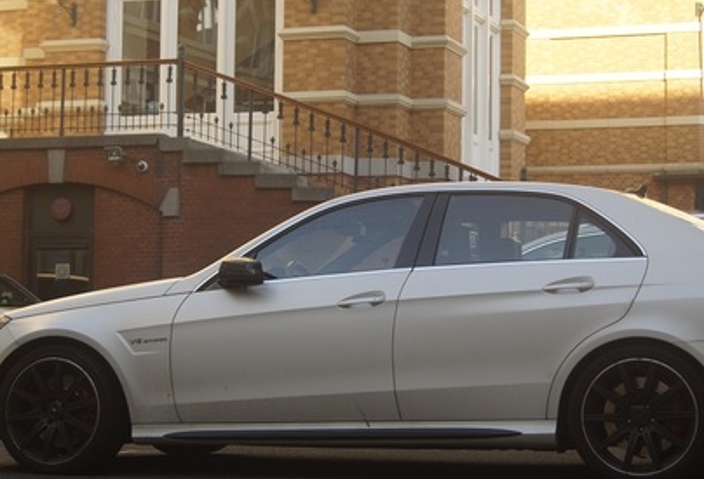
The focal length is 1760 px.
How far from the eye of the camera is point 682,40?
35161 millimetres

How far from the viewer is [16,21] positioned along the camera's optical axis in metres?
26.4

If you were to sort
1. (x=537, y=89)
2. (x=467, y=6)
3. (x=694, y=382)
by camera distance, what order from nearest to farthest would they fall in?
(x=694, y=382) < (x=467, y=6) < (x=537, y=89)

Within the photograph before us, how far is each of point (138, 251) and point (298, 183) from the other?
2.26 metres

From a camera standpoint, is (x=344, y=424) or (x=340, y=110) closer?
(x=344, y=424)

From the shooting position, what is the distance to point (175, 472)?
31.7 feet

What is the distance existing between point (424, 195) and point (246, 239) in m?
11.4

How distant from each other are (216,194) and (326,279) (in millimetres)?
11711

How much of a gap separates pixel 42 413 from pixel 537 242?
2852 millimetres

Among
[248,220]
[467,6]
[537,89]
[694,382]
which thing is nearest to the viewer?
[694,382]

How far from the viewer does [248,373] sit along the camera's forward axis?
30.4 feet

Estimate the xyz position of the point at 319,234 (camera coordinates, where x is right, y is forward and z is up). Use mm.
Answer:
(-173, 9426, 28)

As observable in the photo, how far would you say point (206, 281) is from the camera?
31.1 feet

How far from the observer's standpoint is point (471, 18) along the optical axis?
87.0ft

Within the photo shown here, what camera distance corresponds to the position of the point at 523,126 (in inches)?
1140

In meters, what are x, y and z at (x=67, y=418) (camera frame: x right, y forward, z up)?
(-1.54, 9.55, -0.97)

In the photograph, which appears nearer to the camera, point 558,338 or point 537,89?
point 558,338

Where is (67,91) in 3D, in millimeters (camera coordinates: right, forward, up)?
(-3947, 24448, 2054)

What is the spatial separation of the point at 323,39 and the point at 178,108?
3373 mm

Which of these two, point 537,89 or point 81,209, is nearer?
point 81,209

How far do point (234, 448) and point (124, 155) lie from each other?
1025 centimetres

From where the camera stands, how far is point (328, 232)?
30.9 ft

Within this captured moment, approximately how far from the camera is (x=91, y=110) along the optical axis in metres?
23.5
